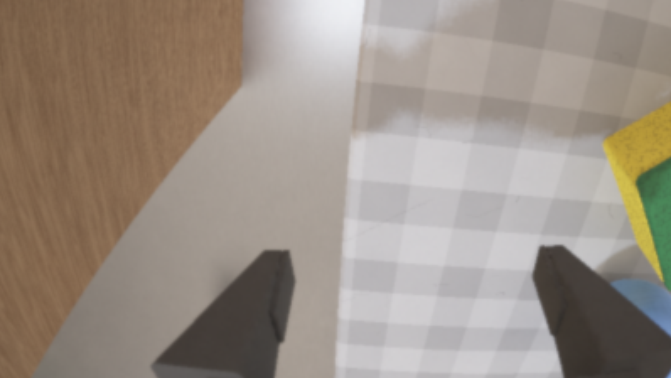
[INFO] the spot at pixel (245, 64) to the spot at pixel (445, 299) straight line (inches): 40.5
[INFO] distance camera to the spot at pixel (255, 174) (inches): 51.8
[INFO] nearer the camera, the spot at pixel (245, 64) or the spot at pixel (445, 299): spot at pixel (445, 299)
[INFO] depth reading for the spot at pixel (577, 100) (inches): 6.8
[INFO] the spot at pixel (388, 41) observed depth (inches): 6.7
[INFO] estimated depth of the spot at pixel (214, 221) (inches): 55.9
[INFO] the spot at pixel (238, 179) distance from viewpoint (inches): 52.3
